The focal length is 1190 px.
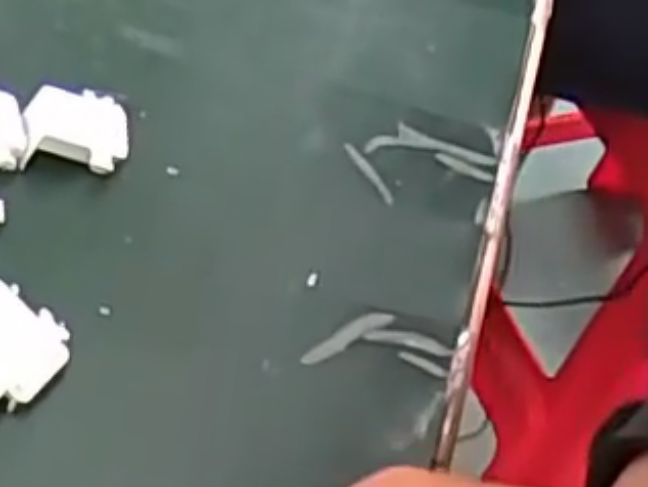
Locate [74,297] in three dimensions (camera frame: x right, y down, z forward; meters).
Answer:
(-0.071, 0.016, 0.335)

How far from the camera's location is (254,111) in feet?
1.29

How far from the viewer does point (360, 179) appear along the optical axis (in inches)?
15.09

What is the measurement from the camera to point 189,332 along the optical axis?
13.41 inches

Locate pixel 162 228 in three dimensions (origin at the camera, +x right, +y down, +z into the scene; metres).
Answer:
(-0.049, -0.004, 0.357)

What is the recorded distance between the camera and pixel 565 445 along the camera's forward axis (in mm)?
1043

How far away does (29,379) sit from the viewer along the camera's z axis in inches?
12.33

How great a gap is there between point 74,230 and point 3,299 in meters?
0.04

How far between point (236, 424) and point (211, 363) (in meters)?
0.02

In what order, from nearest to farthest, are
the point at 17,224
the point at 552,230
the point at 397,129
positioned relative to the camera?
the point at 17,224 < the point at 397,129 < the point at 552,230

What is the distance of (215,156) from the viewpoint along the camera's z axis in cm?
37.9

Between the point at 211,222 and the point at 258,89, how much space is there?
61mm

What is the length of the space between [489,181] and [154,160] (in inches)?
4.26

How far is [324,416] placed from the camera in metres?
0.33

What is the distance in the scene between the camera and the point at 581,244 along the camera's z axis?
4.973 feet

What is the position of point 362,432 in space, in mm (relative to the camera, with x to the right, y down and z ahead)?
(10, 50, 327)

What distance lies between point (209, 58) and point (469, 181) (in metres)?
0.10

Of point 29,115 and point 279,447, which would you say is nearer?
point 279,447

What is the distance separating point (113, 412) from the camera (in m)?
0.32

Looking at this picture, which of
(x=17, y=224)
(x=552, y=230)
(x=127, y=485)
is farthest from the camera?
(x=552, y=230)

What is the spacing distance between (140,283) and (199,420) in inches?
1.77

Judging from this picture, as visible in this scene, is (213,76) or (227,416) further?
(213,76)
